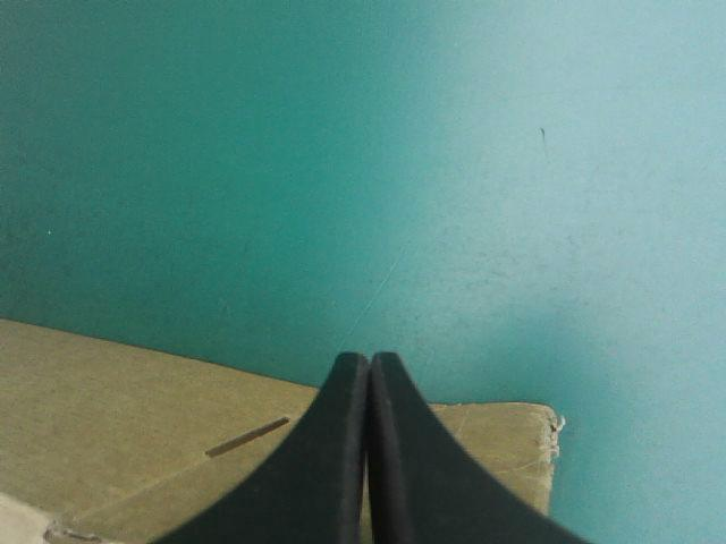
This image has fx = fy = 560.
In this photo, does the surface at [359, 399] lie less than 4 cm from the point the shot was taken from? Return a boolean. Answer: False
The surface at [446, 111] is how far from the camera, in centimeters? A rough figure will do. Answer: 30
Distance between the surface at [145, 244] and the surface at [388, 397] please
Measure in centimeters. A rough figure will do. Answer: 29
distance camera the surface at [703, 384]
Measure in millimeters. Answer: 248
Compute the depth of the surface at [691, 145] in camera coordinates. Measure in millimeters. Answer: 263
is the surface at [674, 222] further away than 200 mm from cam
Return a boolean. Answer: True
